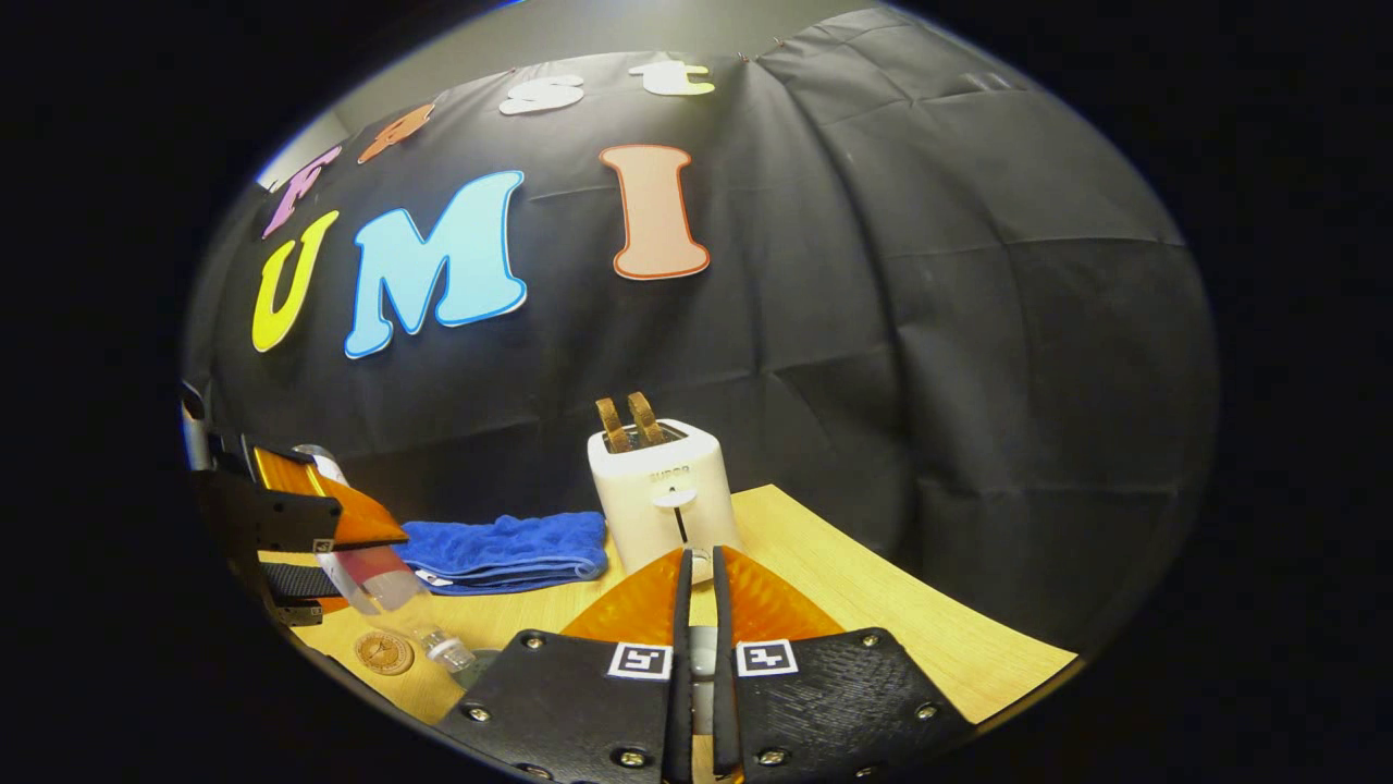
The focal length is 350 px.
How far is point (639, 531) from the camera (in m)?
0.273
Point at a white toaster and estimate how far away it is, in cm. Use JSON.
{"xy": [660, 482], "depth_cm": 27.1}
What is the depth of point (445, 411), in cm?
40.0
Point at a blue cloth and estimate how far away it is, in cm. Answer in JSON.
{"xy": [509, 556], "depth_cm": 32.5}
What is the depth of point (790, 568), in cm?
29.5
